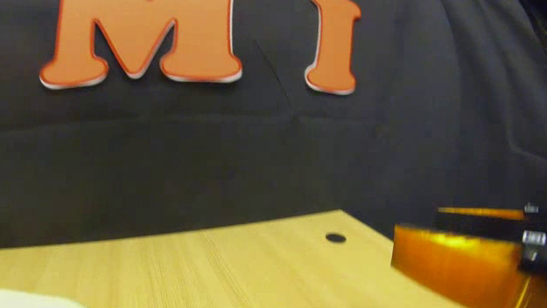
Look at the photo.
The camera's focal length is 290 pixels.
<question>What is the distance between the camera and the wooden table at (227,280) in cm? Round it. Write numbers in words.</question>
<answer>forty-eight centimetres</answer>
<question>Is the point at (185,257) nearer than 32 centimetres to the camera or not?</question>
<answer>no</answer>
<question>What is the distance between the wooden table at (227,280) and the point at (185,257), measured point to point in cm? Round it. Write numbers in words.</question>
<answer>twelve centimetres</answer>
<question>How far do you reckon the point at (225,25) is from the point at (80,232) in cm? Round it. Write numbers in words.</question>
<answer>sixty centimetres</answer>
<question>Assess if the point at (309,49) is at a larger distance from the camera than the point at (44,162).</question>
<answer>yes</answer>
